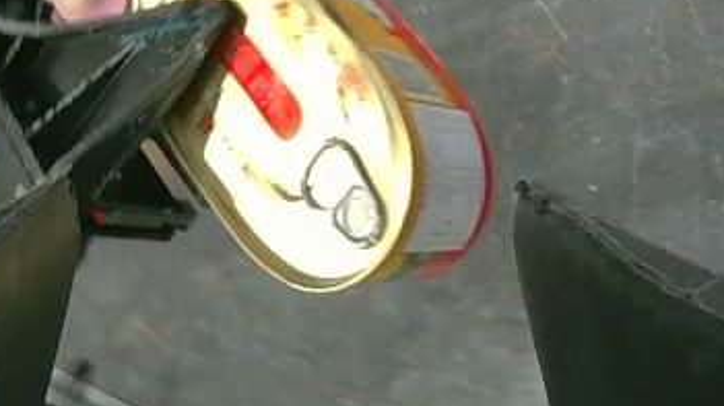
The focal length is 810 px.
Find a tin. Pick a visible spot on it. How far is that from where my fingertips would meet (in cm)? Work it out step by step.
Where the fingertips would meet: pixel (293, 211), depth ≈ 14.9 cm
Tin: pixel (324, 132), depth ≈ 22.0 cm
Forward = object depth - fingertip depth = 22.0 - 14.9 = 7.1 cm
Right of the fingertips ≈ 0.8 cm
Down from the fingertips ≈ -1.3 cm
Straight-line distance = √(forward² + right² + down²) = √(7.1² + 0.8² + (-1.3)²) = 7.3 cm
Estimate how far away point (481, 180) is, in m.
0.22
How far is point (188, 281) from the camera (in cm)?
64.5
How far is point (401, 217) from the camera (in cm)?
19.9
